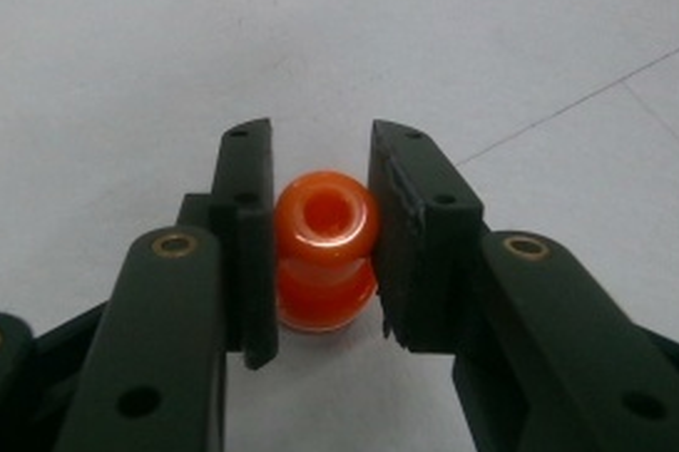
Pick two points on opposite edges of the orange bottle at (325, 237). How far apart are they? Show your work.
Physical span: about 3.2 cm
Edges: (325, 172), (325, 331)
Apparent span = 331 - 172 = 159 px
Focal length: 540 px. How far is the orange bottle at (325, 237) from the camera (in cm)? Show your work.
Depth = focal length * physical span / apparent span = 540 * 3.2 / 159 = 10.9 cm
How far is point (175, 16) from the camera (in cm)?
15.2
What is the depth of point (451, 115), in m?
0.139
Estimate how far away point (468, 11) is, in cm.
15.4
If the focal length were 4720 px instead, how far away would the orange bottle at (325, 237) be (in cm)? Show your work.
Depth = focal length * physical span / apparent span = 4720 * 3.2 / 159 = 95.0 cm
